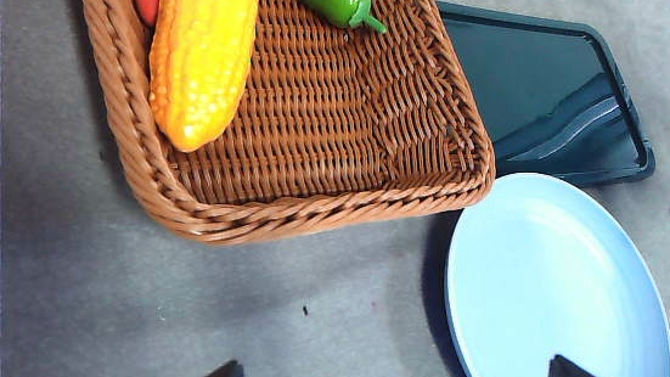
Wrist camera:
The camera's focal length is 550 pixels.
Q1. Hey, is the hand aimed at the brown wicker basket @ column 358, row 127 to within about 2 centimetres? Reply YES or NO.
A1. NO.

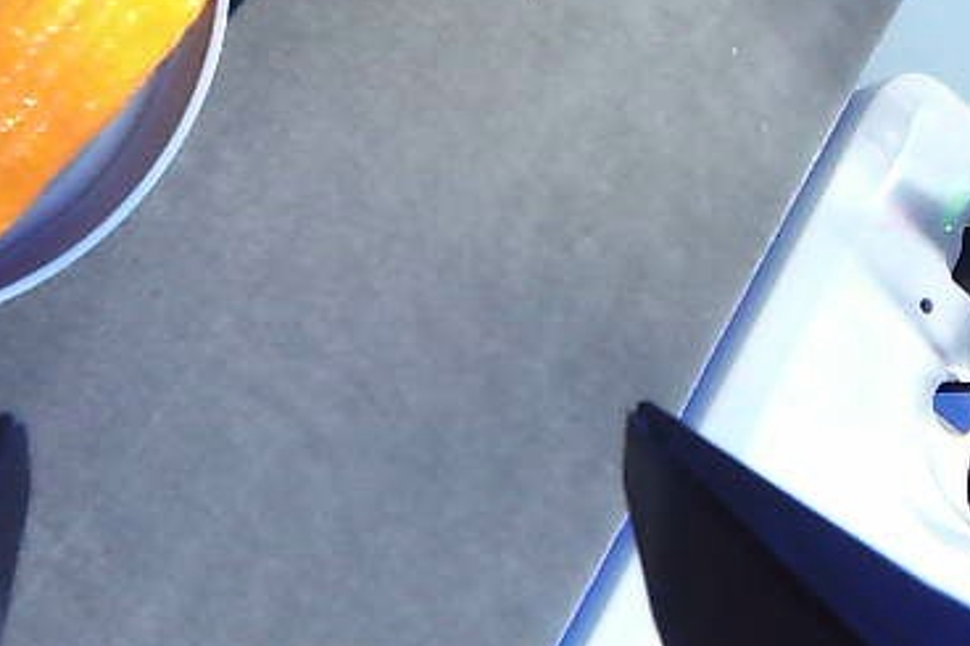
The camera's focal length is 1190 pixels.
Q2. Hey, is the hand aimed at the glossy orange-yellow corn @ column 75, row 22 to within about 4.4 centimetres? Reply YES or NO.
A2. NO.

